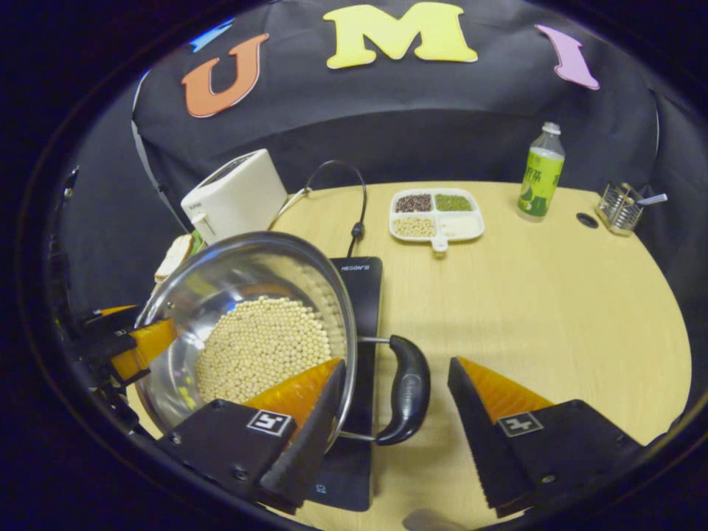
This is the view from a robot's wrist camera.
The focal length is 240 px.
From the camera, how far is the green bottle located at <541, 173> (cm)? 25.9 cm.
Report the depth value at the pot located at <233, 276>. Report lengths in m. 0.254 m.
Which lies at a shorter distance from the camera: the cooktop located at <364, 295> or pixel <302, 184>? The cooktop located at <364, 295>.
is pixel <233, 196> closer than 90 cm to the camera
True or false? True.
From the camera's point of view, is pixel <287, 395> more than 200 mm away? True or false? False.
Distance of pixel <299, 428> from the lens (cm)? 7.2 cm.
